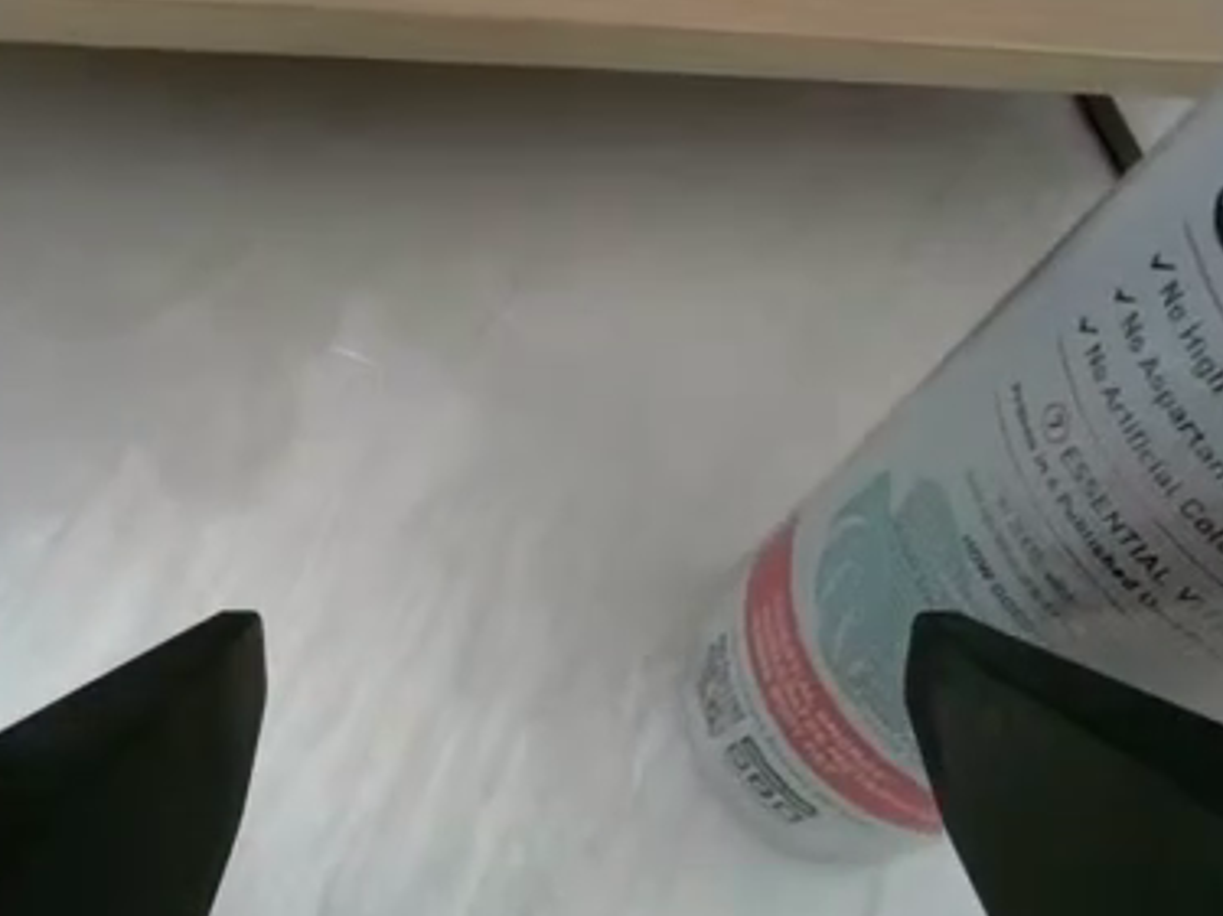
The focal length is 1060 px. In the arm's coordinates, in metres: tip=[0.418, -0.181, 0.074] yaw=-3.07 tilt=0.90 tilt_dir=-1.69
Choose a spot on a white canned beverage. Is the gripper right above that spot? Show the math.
White canned beverage: at (1185, 477)
Going straight down, the gripper lands at: (435, 816)
Offset right in the image ≈ 0.048 m
Offset up in the image ≈ 0.009 m
Image right, in the arm's axes = (cos(yaw), sin(yaw)) = (cos(-3.07), sin(-3.07)) = (-0.997, -0.072)
Image up, in the arm's axes = (-sin(yaw), cos(yaw)) = (0.072, -0.997)
Move = offset right * image right + offset up * image up = 0.048 * (-0.997, -0.072) + 0.009 * (0.072, -0.997) = (-0.047, -0.012) m
New position = tip + move = (0.418, -0.181) + (-0.047, -0.012) = (0.371, -0.193) m
Length of the move = sqrt((-0.047)^2 + (-0.012)^2) = 0.049 m
Lined up (within 0.02 m)? 0.049 >= 0.02, so no
